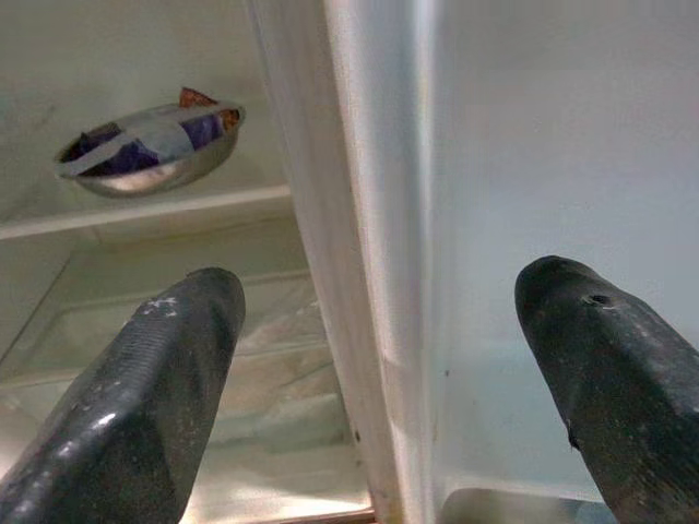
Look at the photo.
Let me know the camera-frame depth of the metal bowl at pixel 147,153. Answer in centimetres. That's 35.9 centimetres.
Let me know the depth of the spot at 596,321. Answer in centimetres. That's 7.1 centimetres.
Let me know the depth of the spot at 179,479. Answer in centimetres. That's 6.9 centimetres.
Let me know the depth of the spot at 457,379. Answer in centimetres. That's 21.6 centimetres.
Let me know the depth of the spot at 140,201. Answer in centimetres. That's 35.0 centimetres.
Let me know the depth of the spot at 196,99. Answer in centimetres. That's 42.8 centimetres.
